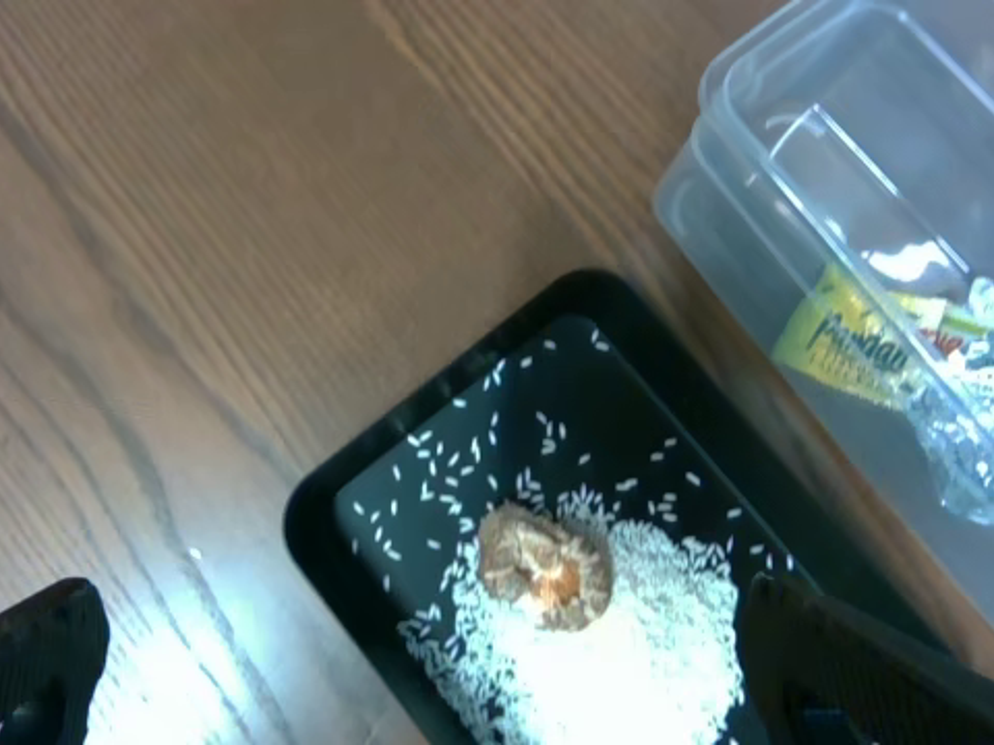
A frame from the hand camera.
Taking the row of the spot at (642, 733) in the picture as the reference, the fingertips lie above it.
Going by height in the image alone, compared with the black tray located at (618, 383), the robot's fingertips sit lower.
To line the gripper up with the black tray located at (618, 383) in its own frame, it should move 3.8 inches to the right and 3.1 inches down.
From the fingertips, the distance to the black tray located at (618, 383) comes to 10.0 inches.
